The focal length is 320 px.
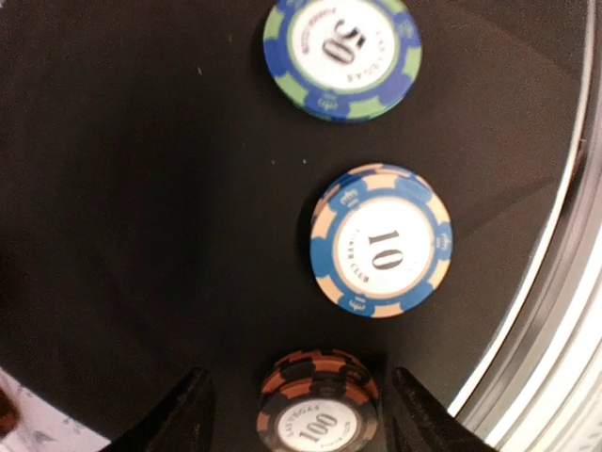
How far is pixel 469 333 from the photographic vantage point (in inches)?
3.77

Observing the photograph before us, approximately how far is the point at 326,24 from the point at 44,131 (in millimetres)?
99

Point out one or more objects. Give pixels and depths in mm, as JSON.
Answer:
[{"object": "black mat", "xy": [141, 188], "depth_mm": 89}]

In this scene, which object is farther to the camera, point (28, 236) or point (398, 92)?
point (28, 236)

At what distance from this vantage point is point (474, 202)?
8.8 centimetres

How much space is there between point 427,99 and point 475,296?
0.064 m

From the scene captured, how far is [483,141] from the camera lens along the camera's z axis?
3.32 inches

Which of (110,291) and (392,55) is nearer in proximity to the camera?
(392,55)

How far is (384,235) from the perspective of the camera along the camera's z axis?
8.2cm

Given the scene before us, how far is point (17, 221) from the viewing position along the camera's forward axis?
0.091 metres

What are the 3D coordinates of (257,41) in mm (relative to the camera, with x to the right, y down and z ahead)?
(-12, -51, 81)

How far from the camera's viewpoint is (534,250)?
0.090 m

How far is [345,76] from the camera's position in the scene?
71mm

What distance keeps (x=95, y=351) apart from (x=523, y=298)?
161 mm

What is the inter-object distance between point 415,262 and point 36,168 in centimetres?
13.0

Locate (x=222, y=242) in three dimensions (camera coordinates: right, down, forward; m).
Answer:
(-0.022, 0.006, 0.091)

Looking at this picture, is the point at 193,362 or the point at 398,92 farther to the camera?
the point at 193,362

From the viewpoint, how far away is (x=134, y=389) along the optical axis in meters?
0.102
